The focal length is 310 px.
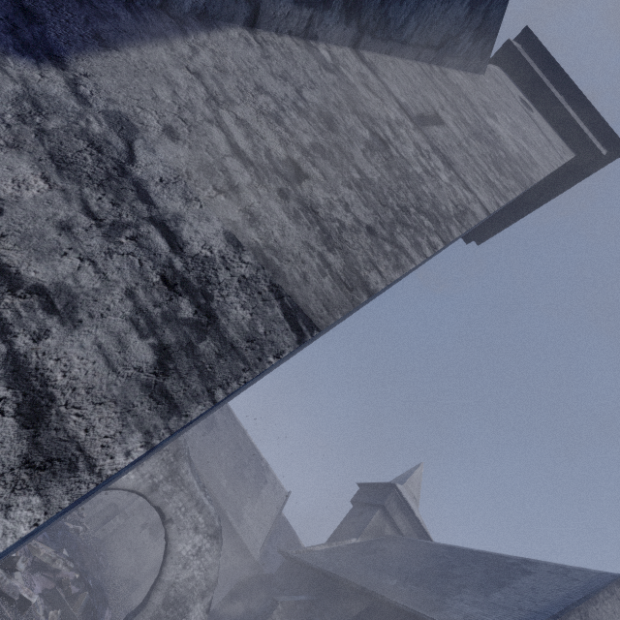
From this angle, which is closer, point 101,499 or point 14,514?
point 14,514

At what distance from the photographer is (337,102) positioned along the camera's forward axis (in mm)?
2859

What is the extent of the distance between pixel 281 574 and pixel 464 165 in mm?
20771

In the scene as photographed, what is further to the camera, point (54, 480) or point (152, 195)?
point (152, 195)

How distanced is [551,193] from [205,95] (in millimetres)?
11517

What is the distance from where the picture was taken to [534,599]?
10.1 metres

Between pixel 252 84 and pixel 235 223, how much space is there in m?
1.38

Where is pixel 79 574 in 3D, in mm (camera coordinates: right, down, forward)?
(-7144, 8226, 9625)

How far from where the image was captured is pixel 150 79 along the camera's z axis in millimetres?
1836

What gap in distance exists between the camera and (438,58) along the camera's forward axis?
500cm

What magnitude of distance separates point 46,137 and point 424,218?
2533 millimetres

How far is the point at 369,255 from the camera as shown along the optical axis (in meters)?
2.11

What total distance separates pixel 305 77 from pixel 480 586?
16296 millimetres

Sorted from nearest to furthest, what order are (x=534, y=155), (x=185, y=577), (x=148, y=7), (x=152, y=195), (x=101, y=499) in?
(x=152, y=195) < (x=148, y=7) < (x=534, y=155) < (x=185, y=577) < (x=101, y=499)

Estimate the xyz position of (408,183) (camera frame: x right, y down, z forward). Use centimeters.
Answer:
(90, -115, 283)

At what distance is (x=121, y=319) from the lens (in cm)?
120

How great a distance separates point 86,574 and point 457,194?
14780 millimetres

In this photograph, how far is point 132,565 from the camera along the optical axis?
20375 millimetres

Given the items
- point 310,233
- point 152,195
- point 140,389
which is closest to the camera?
point 140,389

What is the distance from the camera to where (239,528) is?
23984mm

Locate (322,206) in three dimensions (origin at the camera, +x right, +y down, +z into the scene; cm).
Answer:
(8, -69, 209)

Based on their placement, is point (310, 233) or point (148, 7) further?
point (148, 7)

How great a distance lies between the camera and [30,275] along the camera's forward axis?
1.12 m
